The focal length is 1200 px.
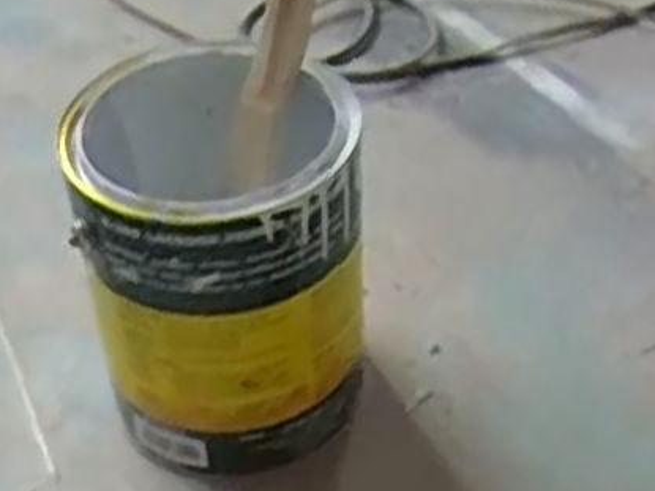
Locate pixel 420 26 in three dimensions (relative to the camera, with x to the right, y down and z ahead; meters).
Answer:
(0.083, -0.195, 1.058)

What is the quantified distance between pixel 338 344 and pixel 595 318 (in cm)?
20.1

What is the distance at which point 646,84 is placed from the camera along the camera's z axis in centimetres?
98.3

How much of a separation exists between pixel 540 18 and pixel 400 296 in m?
0.341

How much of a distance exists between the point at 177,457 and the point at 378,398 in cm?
13.0

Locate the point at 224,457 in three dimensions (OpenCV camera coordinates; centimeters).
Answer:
(-6.0, 12.4, 70.8)

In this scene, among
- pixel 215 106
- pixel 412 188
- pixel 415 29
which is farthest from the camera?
pixel 415 29

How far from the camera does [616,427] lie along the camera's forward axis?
2.436 feet

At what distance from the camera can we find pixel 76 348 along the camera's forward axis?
0.815 m

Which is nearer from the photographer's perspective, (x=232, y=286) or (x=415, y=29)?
(x=232, y=286)

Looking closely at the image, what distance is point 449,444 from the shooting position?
28.16 inches

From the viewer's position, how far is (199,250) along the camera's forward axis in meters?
0.604

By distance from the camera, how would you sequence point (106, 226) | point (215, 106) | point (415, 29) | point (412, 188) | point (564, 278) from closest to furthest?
point (106, 226), point (215, 106), point (564, 278), point (412, 188), point (415, 29)

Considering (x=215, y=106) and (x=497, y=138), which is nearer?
(x=215, y=106)

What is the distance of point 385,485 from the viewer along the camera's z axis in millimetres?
703

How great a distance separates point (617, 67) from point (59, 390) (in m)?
0.545

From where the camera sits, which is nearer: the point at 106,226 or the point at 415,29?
the point at 106,226

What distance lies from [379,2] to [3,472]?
56.3 centimetres

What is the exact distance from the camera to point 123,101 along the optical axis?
2.346 feet

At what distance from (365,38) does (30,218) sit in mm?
353

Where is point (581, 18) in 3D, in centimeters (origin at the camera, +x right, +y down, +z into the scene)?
(22.0, -19.7, 102.5)

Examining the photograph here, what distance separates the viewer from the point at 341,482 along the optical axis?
714 millimetres

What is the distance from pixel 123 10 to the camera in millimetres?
1095
